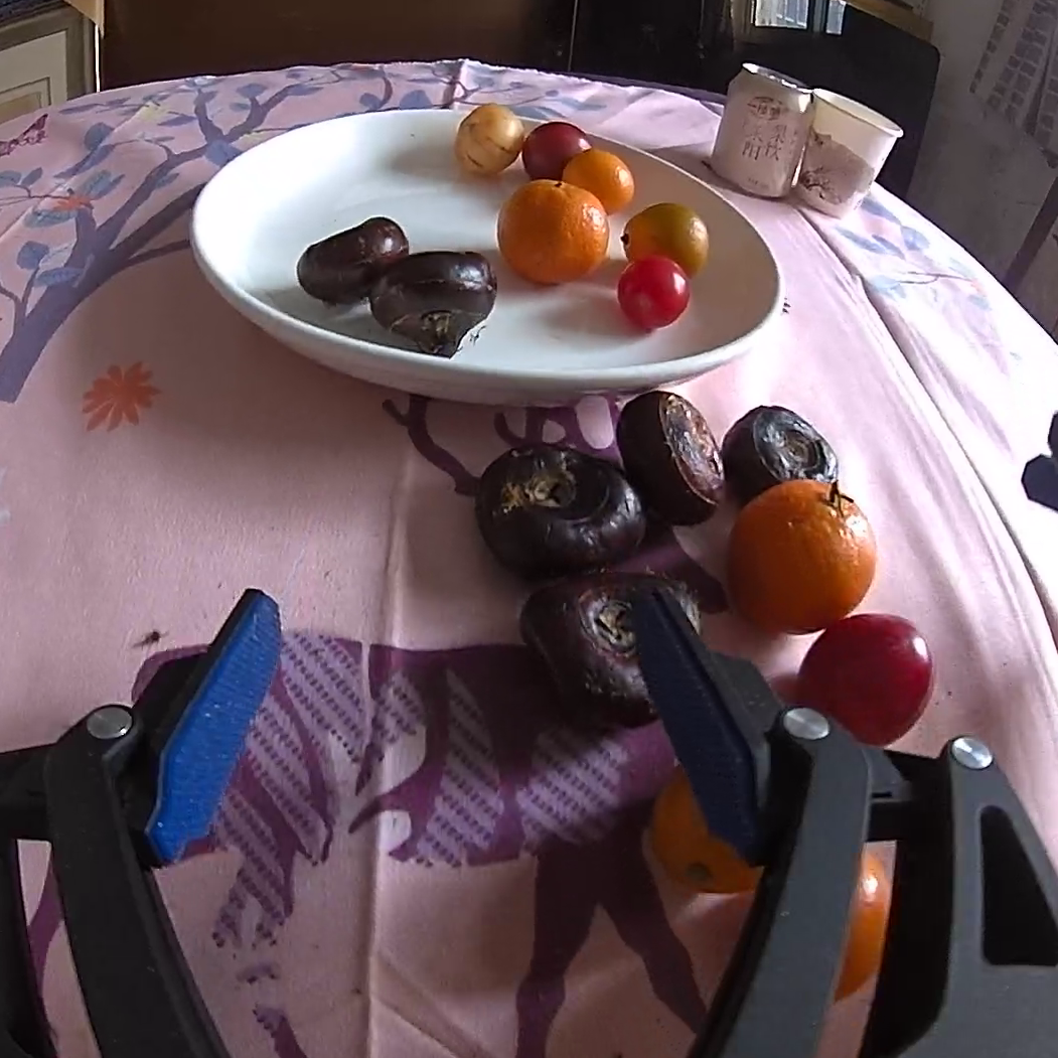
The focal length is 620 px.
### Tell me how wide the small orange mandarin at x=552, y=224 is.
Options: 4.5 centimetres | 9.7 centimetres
4.5 centimetres

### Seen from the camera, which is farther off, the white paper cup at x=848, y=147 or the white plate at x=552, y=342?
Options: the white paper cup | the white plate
the white paper cup

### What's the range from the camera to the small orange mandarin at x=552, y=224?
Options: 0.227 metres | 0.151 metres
0.227 metres

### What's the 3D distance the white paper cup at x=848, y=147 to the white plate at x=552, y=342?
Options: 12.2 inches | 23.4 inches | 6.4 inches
12.2 inches

